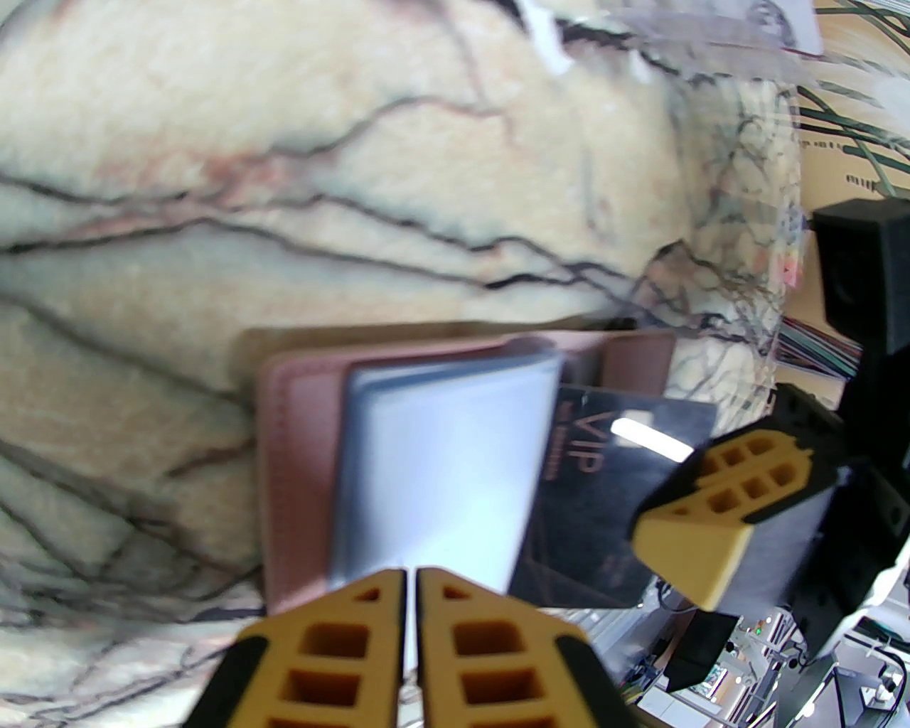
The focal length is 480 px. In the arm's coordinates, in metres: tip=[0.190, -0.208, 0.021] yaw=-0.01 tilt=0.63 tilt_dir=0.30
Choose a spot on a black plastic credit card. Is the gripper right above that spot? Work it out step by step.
Black plastic credit card: at (603, 498)
Going straight down, the gripper lands at: (372, 553)
Gap right in the image ≈ 0.072 m
Gap up in the image ≈ -0.008 m (as if seen from straight overhead; perspective puts the point's pixel above the landing spot)
Image right, in the arm's axes = (cos(yaw), sin(yaw)) = (cos(-0.01), sin(-0.01)) = (1.000, -0.010)
Image up, in the arm's axes = (-sin(yaw), cos(yaw)) = (0.010, 1.000)
Move = gap right × image right + gap up × image up = 0.072 × (1.000, -0.010) + (-0.008) × (0.010, 1.000) = (0.072, -0.009) m
Target = tip + move = (0.190, -0.208) + (0.072, -0.009) = (0.262, -0.217) m
Distance to move = √(0.072² + (-0.009)²) = 0.073 m
Lined up (within 0.02 m)? 0.073 ≥ 0.02, so no
